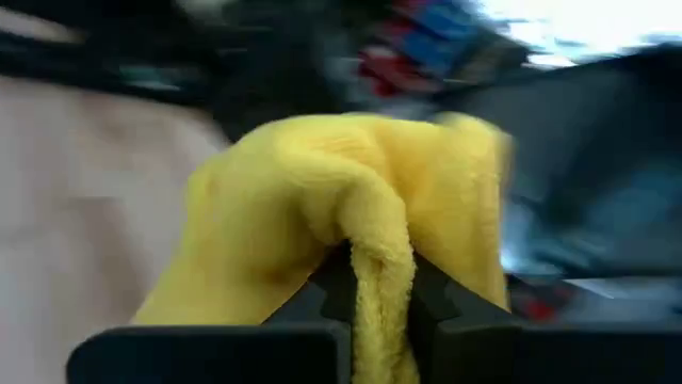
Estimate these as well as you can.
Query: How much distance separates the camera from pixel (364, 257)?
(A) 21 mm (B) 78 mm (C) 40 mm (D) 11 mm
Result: B
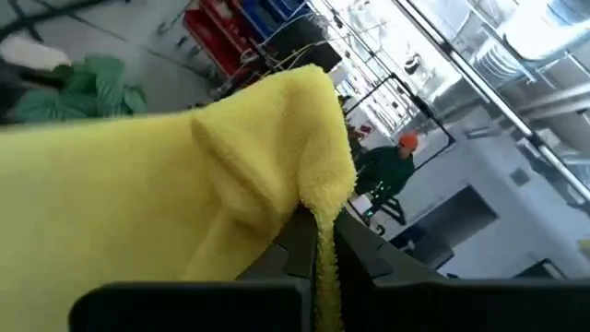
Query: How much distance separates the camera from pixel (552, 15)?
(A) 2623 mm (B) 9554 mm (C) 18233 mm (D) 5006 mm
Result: A
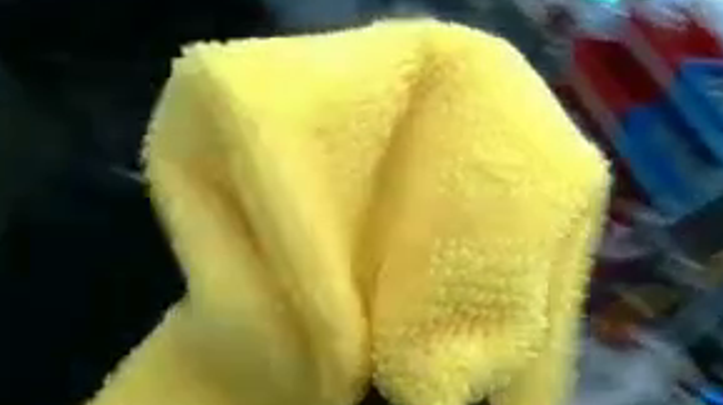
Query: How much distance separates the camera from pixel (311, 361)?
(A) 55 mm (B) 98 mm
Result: B
